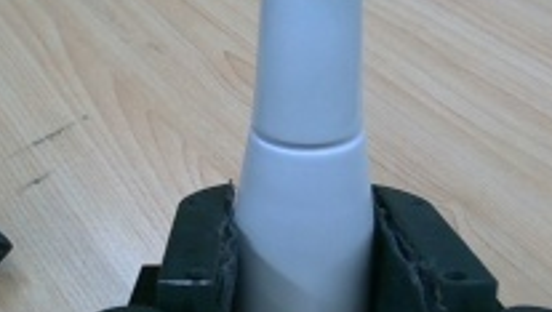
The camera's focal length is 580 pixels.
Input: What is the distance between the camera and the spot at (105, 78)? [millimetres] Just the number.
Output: 296
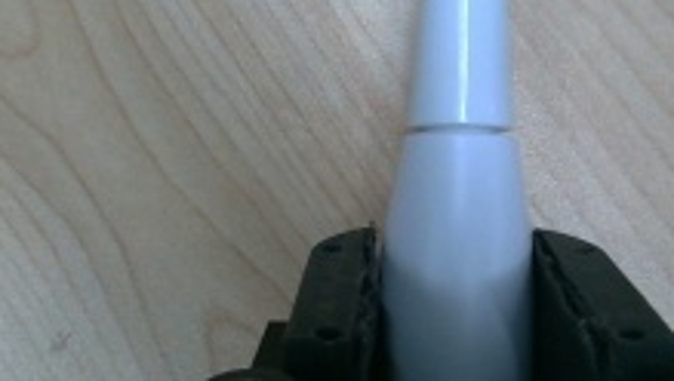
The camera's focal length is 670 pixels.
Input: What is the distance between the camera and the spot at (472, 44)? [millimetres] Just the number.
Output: 84
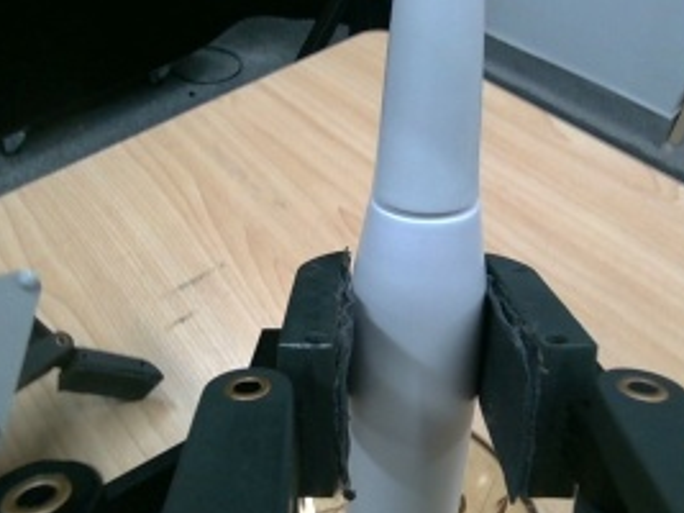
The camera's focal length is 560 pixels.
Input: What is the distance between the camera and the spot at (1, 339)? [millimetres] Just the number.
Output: 159
